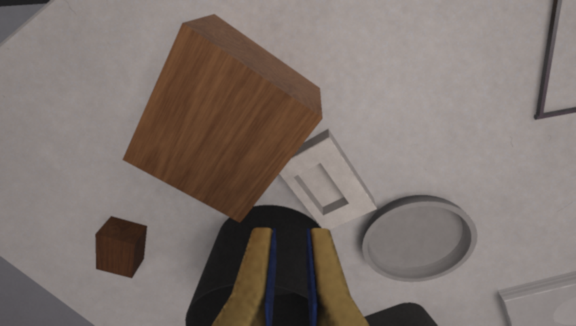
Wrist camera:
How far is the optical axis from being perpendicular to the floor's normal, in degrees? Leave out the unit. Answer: 60
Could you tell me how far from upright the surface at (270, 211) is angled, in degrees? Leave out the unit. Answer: 1
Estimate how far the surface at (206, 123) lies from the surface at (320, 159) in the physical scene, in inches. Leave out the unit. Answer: 3
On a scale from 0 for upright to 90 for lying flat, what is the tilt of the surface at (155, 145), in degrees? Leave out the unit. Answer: 90
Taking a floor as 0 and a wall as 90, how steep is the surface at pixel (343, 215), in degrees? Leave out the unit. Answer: 0
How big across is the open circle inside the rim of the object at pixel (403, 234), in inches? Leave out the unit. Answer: 3
